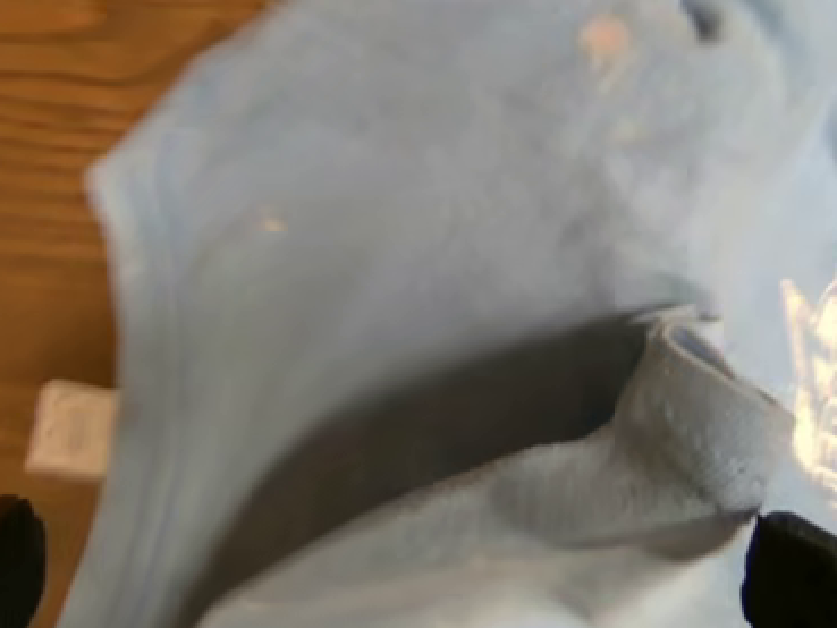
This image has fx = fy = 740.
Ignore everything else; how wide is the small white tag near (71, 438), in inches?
The small white tag near (71, 438): about 1.0 in.

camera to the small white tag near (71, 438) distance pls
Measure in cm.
Around 22.7 cm.

